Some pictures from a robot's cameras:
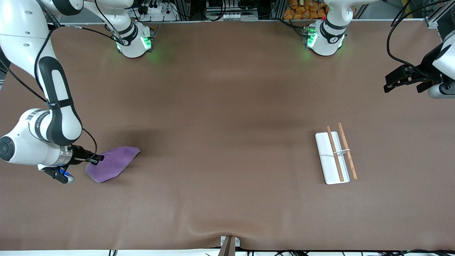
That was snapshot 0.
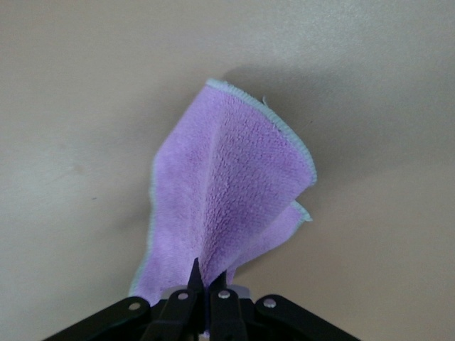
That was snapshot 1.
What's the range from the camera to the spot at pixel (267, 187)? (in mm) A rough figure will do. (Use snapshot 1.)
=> 161
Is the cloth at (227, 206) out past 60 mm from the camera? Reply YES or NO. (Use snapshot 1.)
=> YES
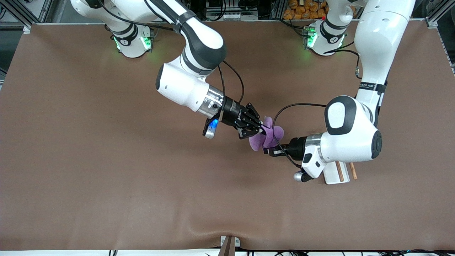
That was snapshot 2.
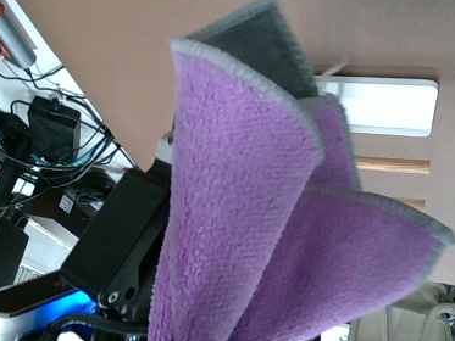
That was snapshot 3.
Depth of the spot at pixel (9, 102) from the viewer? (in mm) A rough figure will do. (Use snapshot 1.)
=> 230
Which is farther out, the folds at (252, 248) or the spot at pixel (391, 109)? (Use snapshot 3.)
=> spot at pixel (391, 109)
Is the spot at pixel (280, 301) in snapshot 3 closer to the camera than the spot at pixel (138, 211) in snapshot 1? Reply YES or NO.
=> YES
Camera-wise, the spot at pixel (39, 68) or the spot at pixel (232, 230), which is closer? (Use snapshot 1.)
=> spot at pixel (232, 230)
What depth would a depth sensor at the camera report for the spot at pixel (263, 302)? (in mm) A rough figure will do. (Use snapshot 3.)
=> 175
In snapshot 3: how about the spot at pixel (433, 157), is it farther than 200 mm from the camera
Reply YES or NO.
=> YES
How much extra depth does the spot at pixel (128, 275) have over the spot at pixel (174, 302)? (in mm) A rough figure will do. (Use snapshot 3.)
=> 92
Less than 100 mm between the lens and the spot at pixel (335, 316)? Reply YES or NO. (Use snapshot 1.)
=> NO
